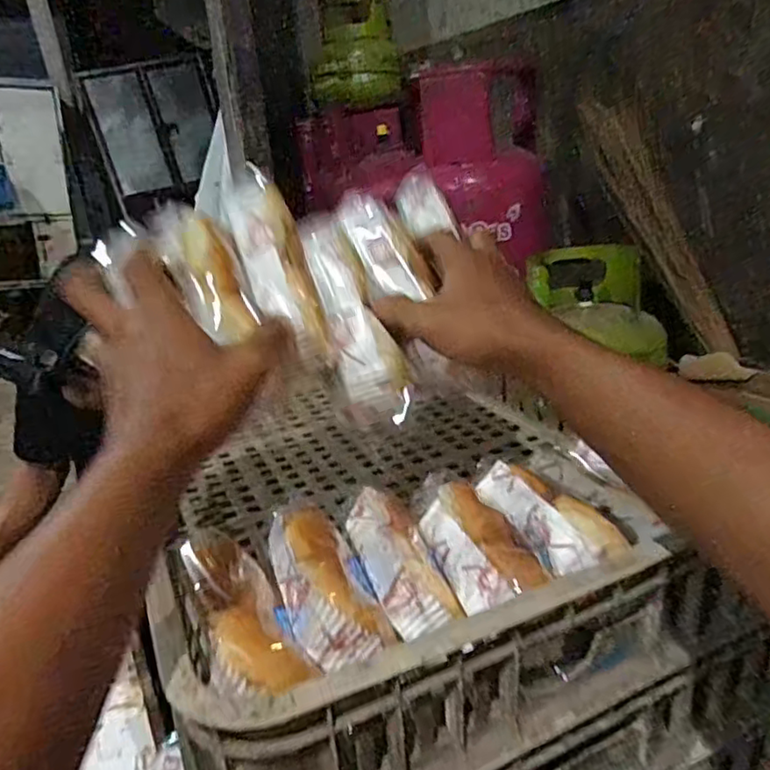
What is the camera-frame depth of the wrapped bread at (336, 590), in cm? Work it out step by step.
Opposite edges: (280, 509), (361, 661)
Physical size parallel to the image plane ≈ 10.4 cm
Apparent size = √((361 − 280)² + (661 − 509)²) = 172 px
Focal length ≈ 640 px
Depth = focal length × physical size / apparent size = 640 × 10.4 / 172 = 38.7 cm
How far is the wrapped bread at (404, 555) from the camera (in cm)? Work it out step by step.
Opposite edges: (360, 490), (436, 629)
Physical size parallel to the image plane ≈ 10.1 cm
Apparent size = √((436 − 360)² + (629 − 490)²) = 158 px
Depth = focal length × physical size / apparent size = 640 × 10.1 / 158 = 40.9 cm
